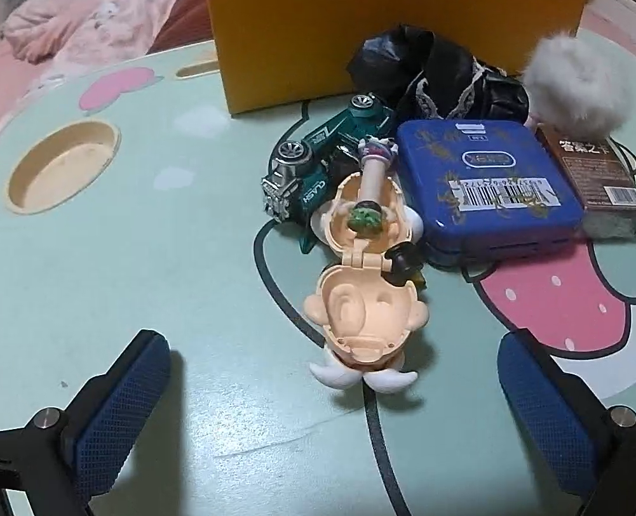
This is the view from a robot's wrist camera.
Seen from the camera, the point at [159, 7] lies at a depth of 20.1 in.
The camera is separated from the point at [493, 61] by 7.8 in.
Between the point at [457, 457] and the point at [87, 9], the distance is 39.9 in.
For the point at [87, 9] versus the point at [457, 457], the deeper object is the point at [87, 9].
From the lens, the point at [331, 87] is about 7.6 in away.
